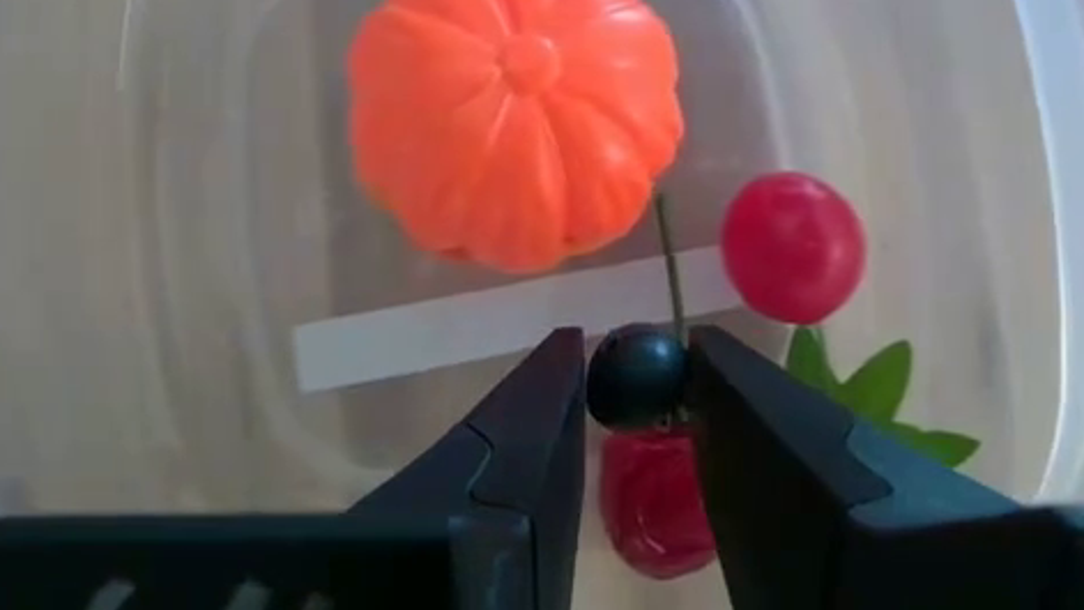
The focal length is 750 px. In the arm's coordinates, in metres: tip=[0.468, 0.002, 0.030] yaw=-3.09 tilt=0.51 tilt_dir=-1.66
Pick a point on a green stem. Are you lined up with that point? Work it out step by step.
Green stem: pixel (663, 224)
Where the gripper would land: (645, 359)
Offset right in the image ≈ 0.009 m
Offset up in the image ≈ 0.025 m
Image right, in the arm's axes = (cos(yaw), sin(yaw)) = (cos(-3.09), sin(-3.09)) = (-0.999, -0.052)
Image up, in the arm's axes = (-sin(yaw), cos(yaw)) = (0.052, -0.999)
Move = offset right · image right + offset up · image up = 0.009 · (-0.999, -0.052) + 0.025 · (0.052, -0.999) = (-0.008, -0.025) m
New position = tip + move = (0.468, 0.002) + (-0.008, -0.025) = (0.460, -0.023) m
Length of the move = √((-0.008)² + (-0.025)²) = 0.026 m
Lined up (within 0.02 m)? 0.026 ≥ 0.02, so no
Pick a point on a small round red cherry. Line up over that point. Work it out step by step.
Small round red cherry: pixel (792, 224)
Where the gripper would land: (645, 359)
Offset right in the image ≈ 0.029 m
Offset up in the image ≈ 0.023 m
Image right, in the arm's axes = (cos(yaw), sin(yaw)) = (cos(-3.09), sin(-3.09)) = (-0.999, -0.052)
Image up, in the arm's axes = (-sin(yaw), cos(yaw)) = (0.052, -0.999)
Move = offset right · image right + offset up · image up = 0.029 · (-0.999, -0.052) + 0.023 · (0.052, -0.999) = (-0.028, -0.024) m
New position = tip + move = (0.468, 0.002) + (-0.028, -0.024) = (0.440, -0.022) m
Length of the move = √((-0.028)² + (-0.024)²) = 0.037 m
Lined up before moving (within 0.02 m)? 0.037 ≥ 0.02, so no
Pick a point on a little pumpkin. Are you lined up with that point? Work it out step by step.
Little pumpkin: pixel (516, 113)
Where the gripper would land: (645, 359)
Offset right in the image ≈ -0.019 m
Offset up in the image ≈ 0.034 m
Image right, in the arm's axes = (cos(yaw), sin(yaw)) = (cos(-3.09), sin(-3.09)) = (-0.999, -0.052)
Image up, in the arm's axes = (-sin(yaw), cos(yaw)) = (0.052, -0.999)
Move = offset right · image right + offset up · image up = -0.019 · (-0.999, -0.052) + 0.034 · (0.052, -0.999) = (0.021, -0.033) m
New position = tip + move = (0.468, 0.002) + (0.021, -0.033) = (0.489, -0.031) m
Length of the move = √(0.021² + (-0.033)²) = 0.039 m
Lined up (within 0.02 m)? 0.039 ≥ 0.02, so no
